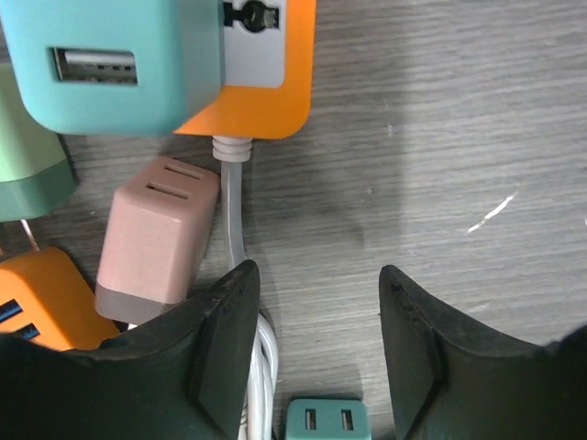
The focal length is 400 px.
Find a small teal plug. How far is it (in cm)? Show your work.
Position in the image: (322, 419)
Edge pixels: (287, 419), (368, 419)
Span in the image = 368 − 287 = 81 px
Actual span ≈ 4.0 cm
Distance = focal length × actual span / span in the image = 400 × 4.0 / 81 = 19.8 cm
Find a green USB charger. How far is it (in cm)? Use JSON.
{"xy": [4, 174], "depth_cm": 11.6}
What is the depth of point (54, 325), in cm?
13.0
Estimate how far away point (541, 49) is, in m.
0.133
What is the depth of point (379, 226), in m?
0.161
